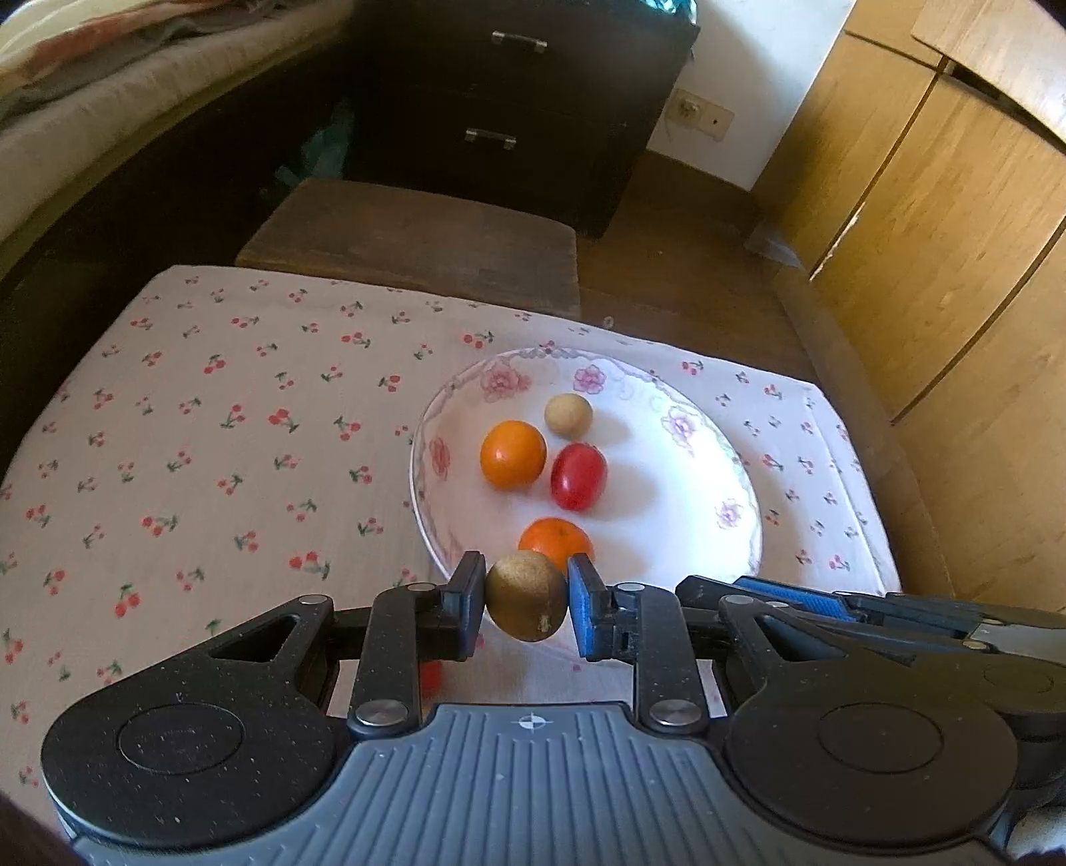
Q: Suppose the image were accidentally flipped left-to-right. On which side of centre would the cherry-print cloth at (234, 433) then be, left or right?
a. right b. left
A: a. right
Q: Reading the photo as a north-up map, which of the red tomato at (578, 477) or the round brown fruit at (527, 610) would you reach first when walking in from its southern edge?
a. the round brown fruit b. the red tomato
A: a. the round brown fruit
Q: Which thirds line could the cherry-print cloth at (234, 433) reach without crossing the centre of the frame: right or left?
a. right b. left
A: b. left
